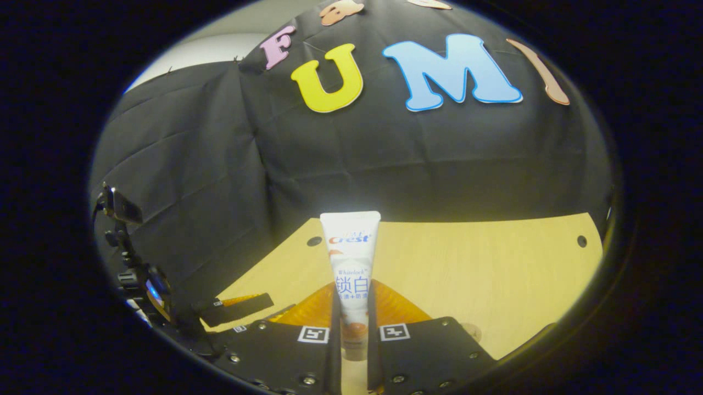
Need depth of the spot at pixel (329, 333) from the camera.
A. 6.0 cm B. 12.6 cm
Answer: A. 6.0 cm
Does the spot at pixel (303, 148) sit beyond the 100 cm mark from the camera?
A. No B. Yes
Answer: A. No
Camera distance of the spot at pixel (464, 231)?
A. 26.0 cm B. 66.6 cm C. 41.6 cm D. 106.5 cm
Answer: C. 41.6 cm
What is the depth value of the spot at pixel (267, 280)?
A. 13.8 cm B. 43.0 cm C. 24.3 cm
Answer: B. 43.0 cm
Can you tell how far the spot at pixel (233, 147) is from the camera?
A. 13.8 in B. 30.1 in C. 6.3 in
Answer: B. 30.1 in
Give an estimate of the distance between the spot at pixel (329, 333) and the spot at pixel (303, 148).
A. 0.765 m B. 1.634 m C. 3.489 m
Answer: A. 0.765 m
